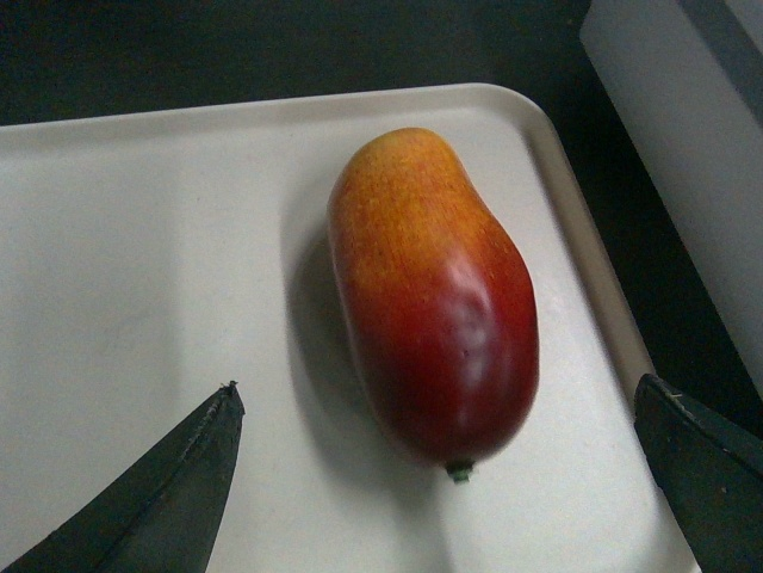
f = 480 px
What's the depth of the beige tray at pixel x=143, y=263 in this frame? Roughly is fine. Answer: Around 187 millimetres.
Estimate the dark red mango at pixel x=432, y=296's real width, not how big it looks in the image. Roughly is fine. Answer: Around 54 millimetres.
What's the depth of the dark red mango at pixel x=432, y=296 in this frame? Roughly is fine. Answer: Around 125 millimetres.
